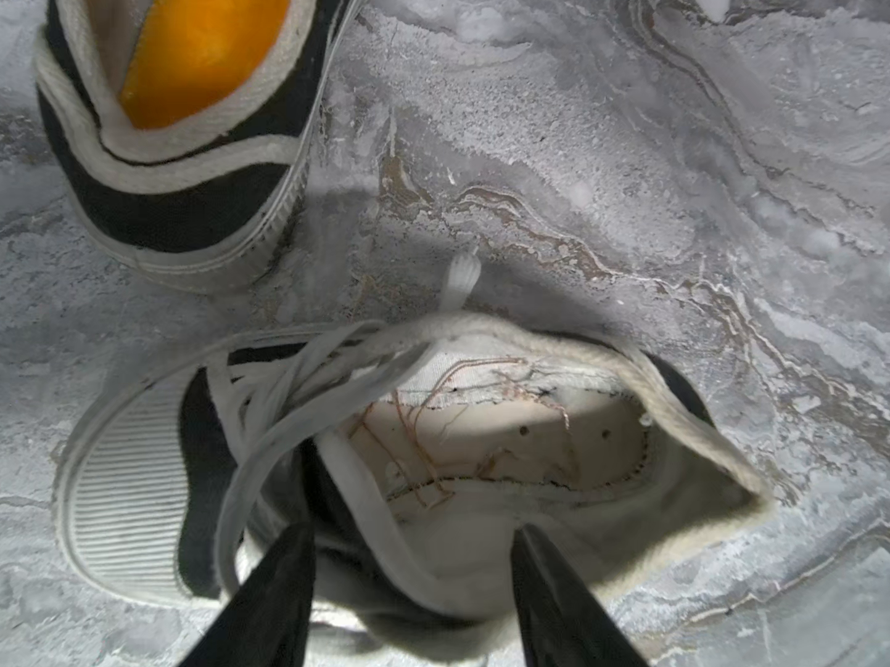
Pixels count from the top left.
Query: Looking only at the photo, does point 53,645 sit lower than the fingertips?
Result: Yes.
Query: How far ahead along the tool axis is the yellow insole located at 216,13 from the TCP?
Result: 118 millimeters in the pointing direction.
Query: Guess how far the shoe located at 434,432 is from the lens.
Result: I'd estimate 184 millimeters.
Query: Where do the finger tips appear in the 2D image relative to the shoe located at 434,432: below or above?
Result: The finger tips appear below the shoe located at 434,432 in the 2D image.
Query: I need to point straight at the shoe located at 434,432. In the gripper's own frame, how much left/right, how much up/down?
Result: Aligning the claw with the shoe located at 434,432 in gripper coordinates takes 9 millimeters right and 37 millimeters down.
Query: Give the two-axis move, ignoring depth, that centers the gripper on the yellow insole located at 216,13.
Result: 71 millimeters left and 113 millimeters up to line up with the yellow insole located at 216,13.
